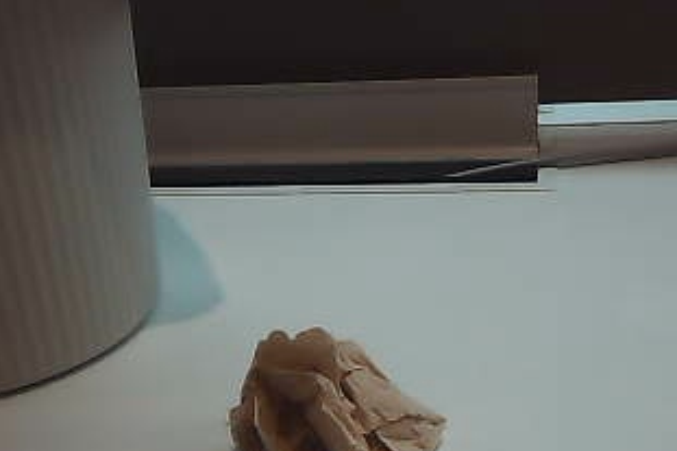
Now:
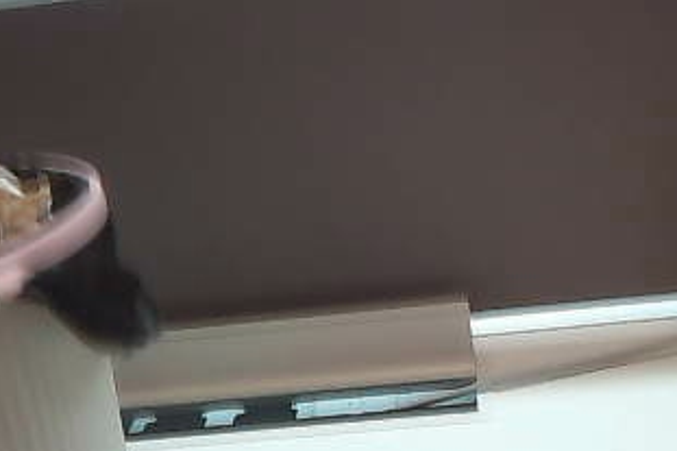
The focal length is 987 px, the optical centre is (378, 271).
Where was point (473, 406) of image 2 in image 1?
[533, 178]
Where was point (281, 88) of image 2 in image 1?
out of view
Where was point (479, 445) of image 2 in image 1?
[536, 208]
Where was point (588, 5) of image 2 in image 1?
out of view
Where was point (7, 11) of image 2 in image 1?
out of view
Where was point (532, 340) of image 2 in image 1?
[604, 130]
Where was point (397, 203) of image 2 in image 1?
out of view
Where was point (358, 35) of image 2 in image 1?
out of view
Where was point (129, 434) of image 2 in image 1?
[158, 183]
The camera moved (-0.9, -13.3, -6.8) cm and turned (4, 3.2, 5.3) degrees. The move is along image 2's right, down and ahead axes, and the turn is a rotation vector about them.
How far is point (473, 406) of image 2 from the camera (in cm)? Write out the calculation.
In image 1: (533, 178)
Lens distortion: small
Without the rotation = (533, 178) rotated by (-4, -3.2, -5.3) degrees = (470, 236)
Parallax in y = 236 - 406 = -170 px
Pixels from centre = 236 - 271 = -35 px
Depth = (focal length * move down - pixels from centre * move ahead) / parallax = (987 * (-13.3) - (-35) * (-6.8)) / (-170) = (-13127.1 - 238) / (-170) = -13365.1 / (-170) = 78.6 cm
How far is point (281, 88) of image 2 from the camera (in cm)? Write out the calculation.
In image 1: out of view, so can't triangulate
Estimated depth: about 82.2 cm
